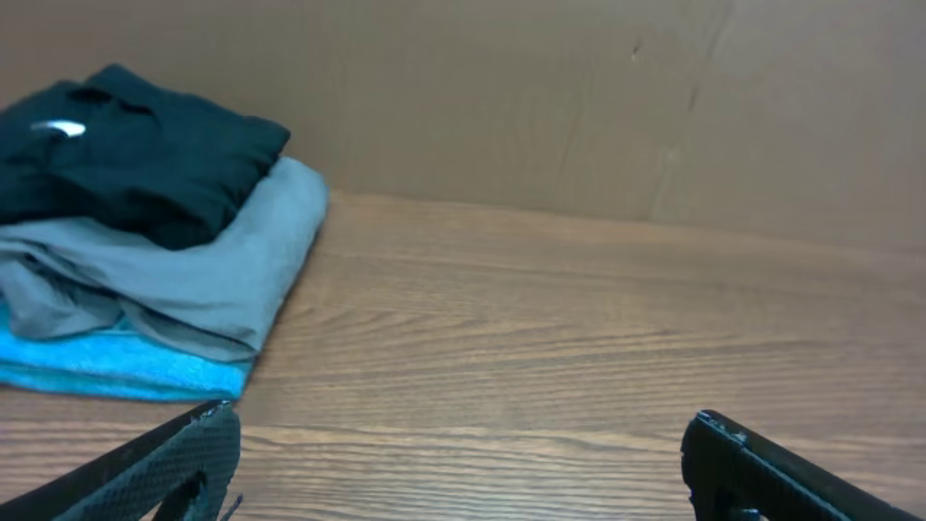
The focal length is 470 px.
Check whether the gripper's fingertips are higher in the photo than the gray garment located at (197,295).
No
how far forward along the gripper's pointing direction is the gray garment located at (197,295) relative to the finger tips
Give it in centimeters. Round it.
18 centimeters
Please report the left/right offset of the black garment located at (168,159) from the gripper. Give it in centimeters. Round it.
22 centimeters to the left
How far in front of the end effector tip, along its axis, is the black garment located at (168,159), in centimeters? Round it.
27 centimeters
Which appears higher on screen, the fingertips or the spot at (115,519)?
The fingertips
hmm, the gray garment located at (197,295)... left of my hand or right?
Left
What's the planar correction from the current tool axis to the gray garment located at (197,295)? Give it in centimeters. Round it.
17 centimeters to the left, then 7 centimeters down
